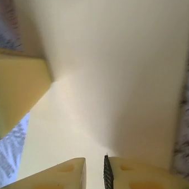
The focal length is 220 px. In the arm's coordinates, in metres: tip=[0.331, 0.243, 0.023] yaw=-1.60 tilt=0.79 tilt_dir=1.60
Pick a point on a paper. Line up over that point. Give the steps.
Paper: at (115, 44)
Going straight down, the gripper lands at: (114, 151)
Gap right in the picture ≈ -0.001 m
Gap up in the picture ≈ 0.051 m
Picture right, in the arm's axes = (cos(yaw), sin(yaw)) = (cos(-1.60), sin(-1.60)) = (-0.029, -1.000)
Picture up, in the arm's axes = (-sin(yaw), cos(yaw)) = (1.000, -0.029)
Move = gap right × picture right + gap up × picture up = -0.001 × (-0.029, -1.000) + 0.051 × (1.000, -0.029) = (0.051, 0.000) m
Target = tip + move = (0.331, 0.243) + (0.051, 0.000) = (0.382, 0.243) m
Length of the move = √(0.051² + 0.000²) = 0.051 m
Lined up to begin with (within 0.02 m)? 0.051 ≥ 0.02, so no
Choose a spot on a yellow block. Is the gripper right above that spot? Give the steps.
Yellow block: at (9, 90)
Going straight down, the gripper lands at: (114, 151)
Gap right in the picture ≈ -0.036 m
Gap up in the picture ≈ 0.030 m
Picture right, in the arm's axes = (cos(yaw), sin(yaw)) = (cos(-1.60), sin(-1.60)) = (-0.029, -1.000)
Picture up, in the arm's axes = (-sin(yaw), cos(yaw)) = (1.000, -0.029)
Move = gap right × picture right + gap up × picture up = -0.036 × (-0.029, -1.000) + 0.030 × (1.000, -0.029) = (0.031, 0.035) m
Target = tip + move = (0.331, 0.243) + (0.031, 0.035) = (0.362, 0.278) m
Length of the move = √(0.031² + 0.035²) = 0.047 m
Lined up (within 0.02 m)? 0.047 ≥ 0.02, so no
